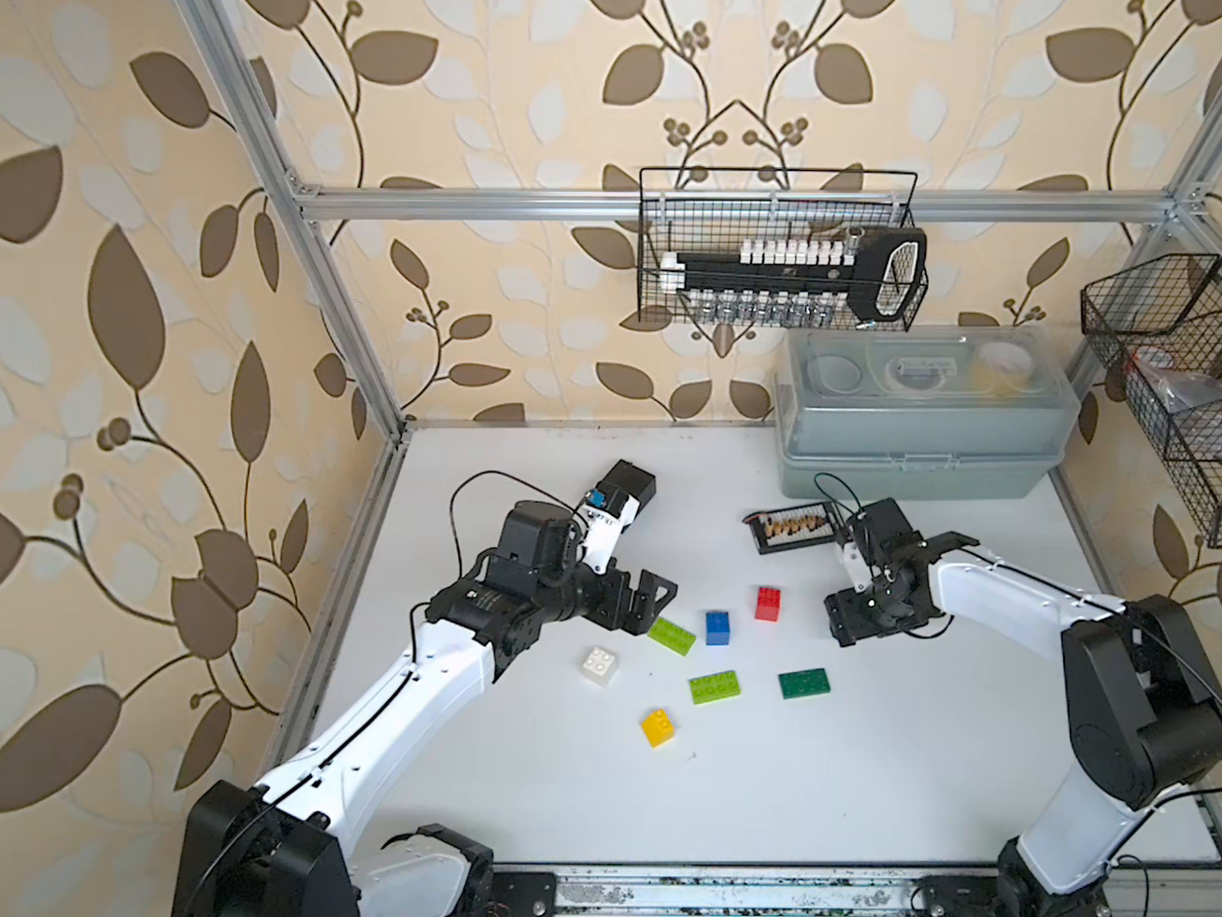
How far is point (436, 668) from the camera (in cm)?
52.3
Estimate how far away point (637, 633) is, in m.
0.720
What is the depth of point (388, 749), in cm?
46.8
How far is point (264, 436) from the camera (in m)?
0.910
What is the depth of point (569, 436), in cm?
121.9
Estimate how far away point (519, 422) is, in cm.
127.0
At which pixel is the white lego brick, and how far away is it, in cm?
(599, 666), 90.4 cm
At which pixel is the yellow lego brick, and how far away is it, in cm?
(657, 723), 86.8 cm
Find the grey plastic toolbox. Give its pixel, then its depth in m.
(861, 411), 0.960 m
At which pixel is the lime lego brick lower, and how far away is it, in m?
(714, 687), 0.916 m
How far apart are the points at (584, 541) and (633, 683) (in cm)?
29.4
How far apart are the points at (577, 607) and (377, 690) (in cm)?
22.6
